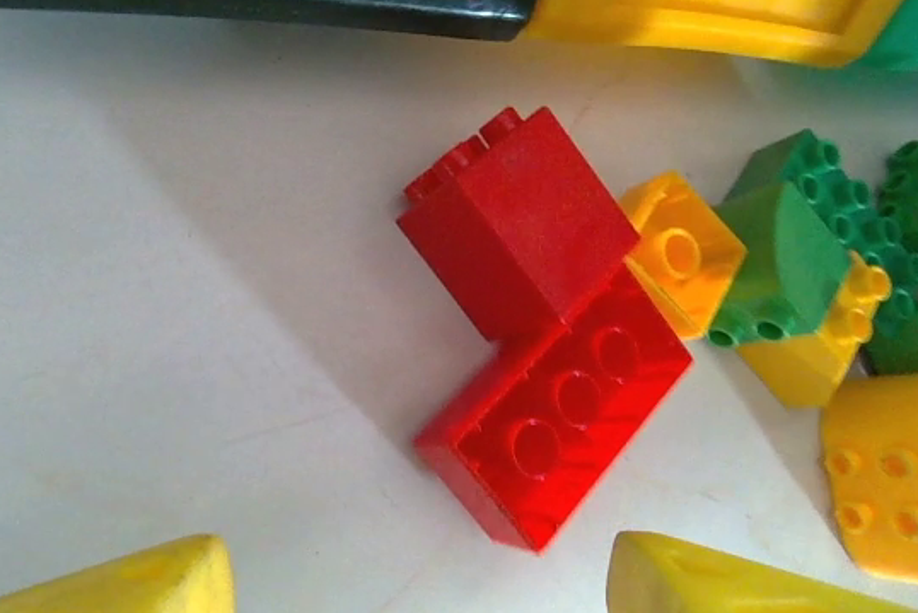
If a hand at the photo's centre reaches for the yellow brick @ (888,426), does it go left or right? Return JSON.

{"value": "right"}

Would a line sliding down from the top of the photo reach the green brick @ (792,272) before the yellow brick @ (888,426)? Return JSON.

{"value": "yes"}

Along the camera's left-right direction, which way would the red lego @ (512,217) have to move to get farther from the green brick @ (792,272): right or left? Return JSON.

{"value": "left"}

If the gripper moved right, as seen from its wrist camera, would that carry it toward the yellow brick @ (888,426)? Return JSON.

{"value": "yes"}

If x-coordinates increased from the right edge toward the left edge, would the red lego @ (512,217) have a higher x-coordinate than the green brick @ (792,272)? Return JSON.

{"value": "yes"}

